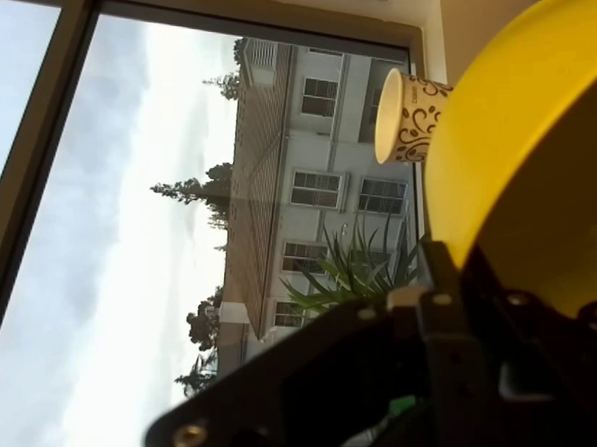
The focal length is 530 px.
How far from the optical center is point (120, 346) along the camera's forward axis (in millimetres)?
1273

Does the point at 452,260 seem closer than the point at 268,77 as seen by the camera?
Yes

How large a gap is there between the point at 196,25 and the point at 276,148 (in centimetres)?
41.6

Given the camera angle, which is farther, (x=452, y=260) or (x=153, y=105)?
(x=153, y=105)

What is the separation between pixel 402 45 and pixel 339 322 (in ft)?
5.165

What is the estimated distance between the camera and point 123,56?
149.9 centimetres

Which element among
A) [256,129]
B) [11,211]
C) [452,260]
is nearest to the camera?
[452,260]

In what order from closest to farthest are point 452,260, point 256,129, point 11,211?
point 452,260
point 11,211
point 256,129

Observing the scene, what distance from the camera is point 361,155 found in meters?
1.563

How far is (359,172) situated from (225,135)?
0.394m

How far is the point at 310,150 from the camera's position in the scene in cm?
154.6

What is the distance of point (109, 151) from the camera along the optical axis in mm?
1423

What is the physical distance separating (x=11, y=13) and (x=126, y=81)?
0.337 m

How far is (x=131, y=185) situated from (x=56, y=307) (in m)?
0.343

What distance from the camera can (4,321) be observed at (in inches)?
48.66

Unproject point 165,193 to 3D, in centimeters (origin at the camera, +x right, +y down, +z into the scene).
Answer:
(-34.2, -7.9, 142.3)

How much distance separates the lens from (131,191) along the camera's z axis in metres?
1.403

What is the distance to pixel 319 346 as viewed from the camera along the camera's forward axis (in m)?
0.108

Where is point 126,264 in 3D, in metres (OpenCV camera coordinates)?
(-0.413, 0.099, 1.340)

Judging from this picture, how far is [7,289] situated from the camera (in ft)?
4.157

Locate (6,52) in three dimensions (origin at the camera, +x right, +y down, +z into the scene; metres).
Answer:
(-0.742, -0.438, 1.444)

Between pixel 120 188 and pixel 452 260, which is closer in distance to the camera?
pixel 452 260

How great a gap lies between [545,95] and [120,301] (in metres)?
1.295
